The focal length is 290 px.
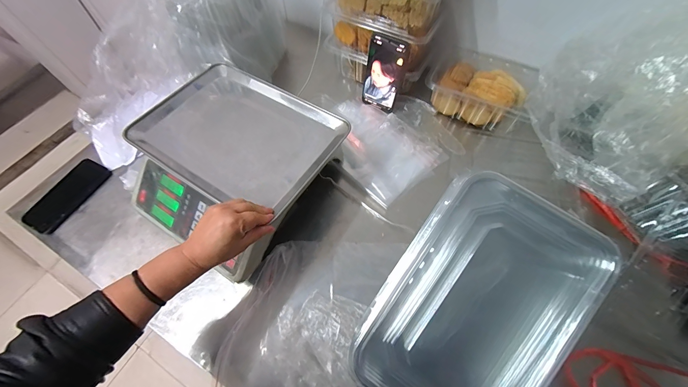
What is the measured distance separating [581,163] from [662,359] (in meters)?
0.293

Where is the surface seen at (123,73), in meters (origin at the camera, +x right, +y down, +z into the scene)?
(-0.425, -0.233, 0.567)

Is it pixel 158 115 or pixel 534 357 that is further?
pixel 158 115

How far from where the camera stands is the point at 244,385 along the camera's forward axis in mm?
414

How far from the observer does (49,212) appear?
577 mm

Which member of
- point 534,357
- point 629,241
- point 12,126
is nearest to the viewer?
point 534,357

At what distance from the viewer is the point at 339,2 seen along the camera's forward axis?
0.600 meters

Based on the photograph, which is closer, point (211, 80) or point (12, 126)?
point (211, 80)

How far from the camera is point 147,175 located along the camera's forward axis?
528 millimetres

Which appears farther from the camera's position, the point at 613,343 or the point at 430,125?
the point at 430,125

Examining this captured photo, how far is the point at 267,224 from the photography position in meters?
0.405

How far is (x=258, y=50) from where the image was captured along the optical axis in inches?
24.80

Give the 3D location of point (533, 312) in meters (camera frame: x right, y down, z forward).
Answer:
(0.184, 0.115, 0.284)

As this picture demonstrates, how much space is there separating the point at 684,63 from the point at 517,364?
1.238 ft

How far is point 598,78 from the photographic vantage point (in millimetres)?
404

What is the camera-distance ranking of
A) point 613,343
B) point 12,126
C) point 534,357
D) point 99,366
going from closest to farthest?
1. point 534,357
2. point 99,366
3. point 613,343
4. point 12,126

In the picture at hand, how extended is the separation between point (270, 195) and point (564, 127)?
475 mm

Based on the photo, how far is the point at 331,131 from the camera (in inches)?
19.93

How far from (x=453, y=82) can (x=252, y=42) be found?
44.0cm

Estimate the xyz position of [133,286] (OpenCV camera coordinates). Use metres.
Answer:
(-0.230, 0.102, 0.321)

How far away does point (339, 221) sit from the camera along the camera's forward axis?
0.564 m

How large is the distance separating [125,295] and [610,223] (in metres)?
0.755

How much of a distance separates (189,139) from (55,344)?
1.091 feet
